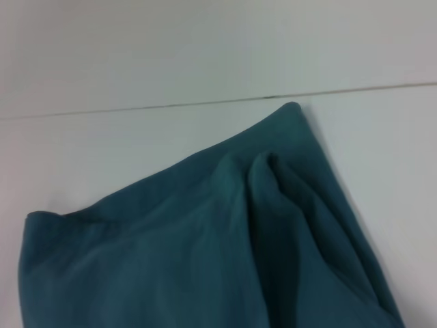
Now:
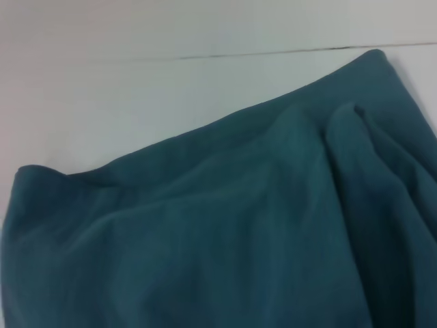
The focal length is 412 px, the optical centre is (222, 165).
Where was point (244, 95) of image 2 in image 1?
[197, 140]
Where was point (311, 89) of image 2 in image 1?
[246, 134]
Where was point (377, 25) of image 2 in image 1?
[295, 79]
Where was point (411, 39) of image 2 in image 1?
[318, 91]
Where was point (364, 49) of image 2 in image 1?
[285, 100]
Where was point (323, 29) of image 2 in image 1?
[256, 83]
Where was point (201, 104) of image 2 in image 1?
[165, 149]
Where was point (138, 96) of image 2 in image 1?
[117, 143]
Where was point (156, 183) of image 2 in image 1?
[133, 217]
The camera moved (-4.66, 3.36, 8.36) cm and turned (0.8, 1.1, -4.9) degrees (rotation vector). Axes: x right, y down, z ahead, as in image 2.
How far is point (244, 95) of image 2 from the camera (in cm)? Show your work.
Same point in image 1: (197, 140)
Lens distortion: small
Corrected for the turn = (197, 140) rotated by (-0.8, -1.1, 4.9) degrees = (191, 143)
Shift in x = 191 − 244 = -53 px
Pixels from centre = 191 − 222 = -31 px
Depth = (focal length × move right − pixels from centre × move ahead) / shift = (412 × (-4.66) − (-31) × 8.36) / (-53) = (-1919.92 − (-259.16)) / (-53) = -1660.76 / (-53) = 31.3 cm
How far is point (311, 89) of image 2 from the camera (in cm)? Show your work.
Same point in image 1: (246, 134)
Lens distortion: small
Corrected for the turn = (246, 134) rotated by (-0.8, -1.1, 4.9) degrees = (240, 142)
Shift in x = 240 − 311 = -71 px
Pixels from centre = 240 − 222 = 18 px
Depth = (focal length × move right − pixels from centre × move ahead) / shift = (412 × (-4.66) − 18 × 8.36) / (-71) = (-1919.92 − 150.48) / (-71) = -2070.4 / (-71) = 29.2 cm
